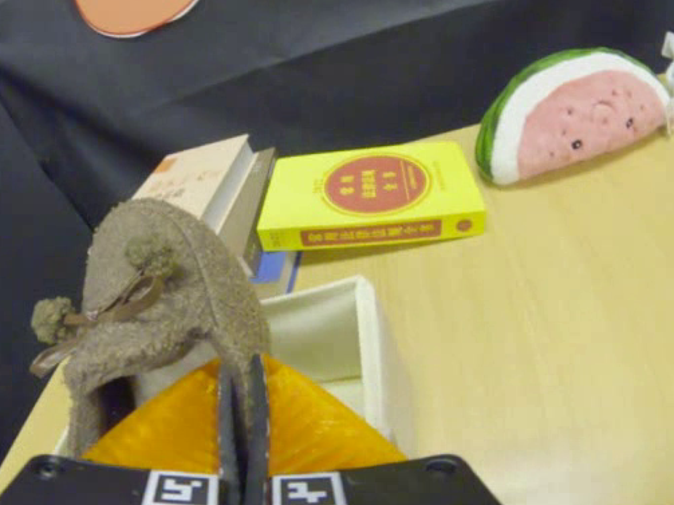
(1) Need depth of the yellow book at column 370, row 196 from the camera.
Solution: Looks like 537 mm.
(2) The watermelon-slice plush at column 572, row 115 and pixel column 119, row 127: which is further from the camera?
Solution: Pixel column 119, row 127 sits farther back.
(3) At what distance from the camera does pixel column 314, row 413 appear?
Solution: I'd estimate 120 mm.
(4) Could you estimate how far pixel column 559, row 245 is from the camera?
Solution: The depth is 447 mm.
